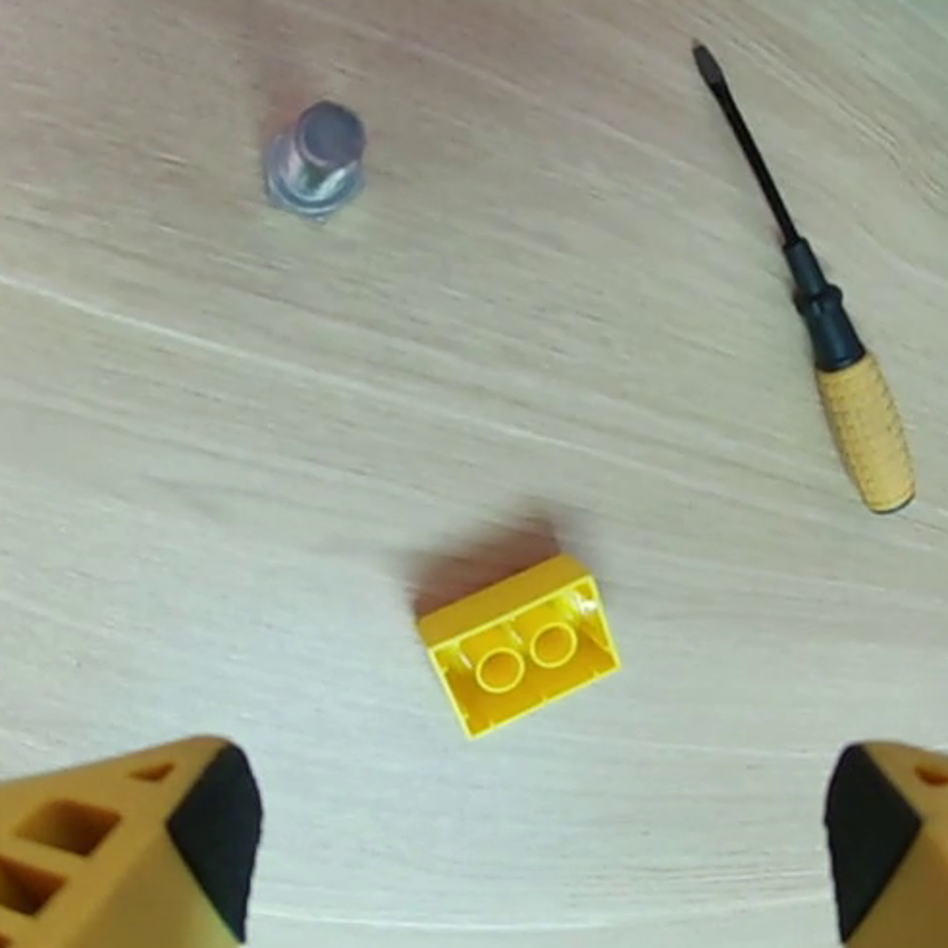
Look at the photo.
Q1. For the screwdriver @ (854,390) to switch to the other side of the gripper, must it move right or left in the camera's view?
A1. Left

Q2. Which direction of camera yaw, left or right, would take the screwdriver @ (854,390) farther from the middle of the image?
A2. Left

